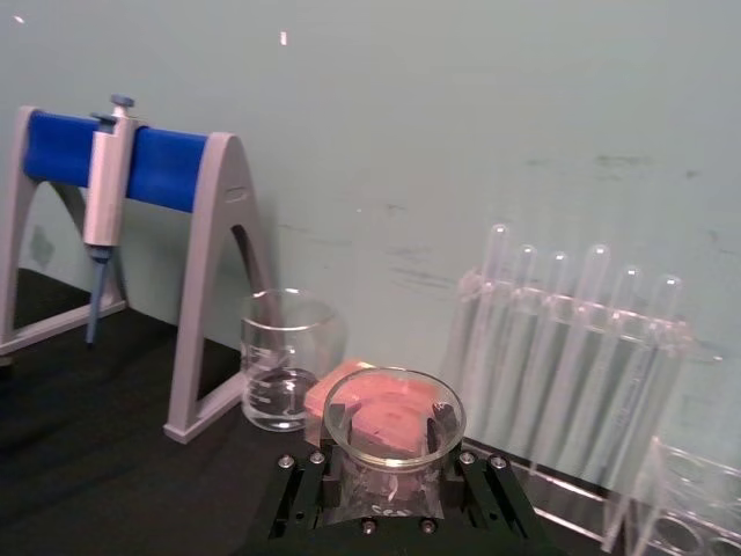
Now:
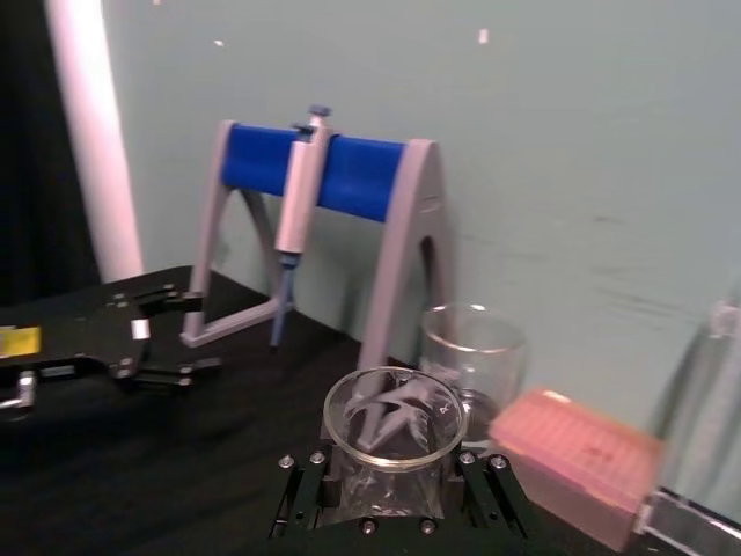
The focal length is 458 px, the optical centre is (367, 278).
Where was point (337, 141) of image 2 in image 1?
[143, 133]
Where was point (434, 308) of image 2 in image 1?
[254, 295]
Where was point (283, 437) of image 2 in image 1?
[104, 436]
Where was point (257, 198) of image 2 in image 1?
[75, 192]
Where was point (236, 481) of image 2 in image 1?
[42, 484]
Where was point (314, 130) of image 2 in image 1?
[117, 121]
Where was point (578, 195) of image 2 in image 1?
[370, 185]
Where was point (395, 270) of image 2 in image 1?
[203, 258]
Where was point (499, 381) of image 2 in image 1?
[311, 355]
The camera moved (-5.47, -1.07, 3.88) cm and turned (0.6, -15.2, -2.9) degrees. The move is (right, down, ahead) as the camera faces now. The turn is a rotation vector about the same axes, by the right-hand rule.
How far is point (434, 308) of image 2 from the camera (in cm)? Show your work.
In image 1: (254, 295)
Lens distortion: small
With the camera's turn undone = (254, 295) rotated by (-0.6, 15.2, 2.9) degrees = (377, 297)
Disparity in x = 377 - 434 = -57 px
Pixels from centre = 377 - 367 = 10 px
Depth = (focal length * move right - pixels from centre * move ahead) / disparity = (458 * (-5.47) - 10 * 3.88) / (-57) = (-2505.26 - 38.8) / (-57) = -2544.06 / (-57) = 44.6 cm
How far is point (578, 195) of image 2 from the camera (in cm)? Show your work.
In image 1: (370, 185)
Lens distortion: small
With the camera's turn undone = (370, 185) rotated by (-0.6, 15.2, 2.9) degrees = (499, 190)
Disparity in x = 499 - 578 = -79 px
Pixels from centre = 499 - 367 = 132 px
Depth = (focal length * move right - pixels from centre * move ahead) / disparity = (458 * (-5.47) - 132 * 3.88) / (-79) = (-2505.26 - 512.16) / (-79) = -3017.42 / (-79) = 38.2 cm
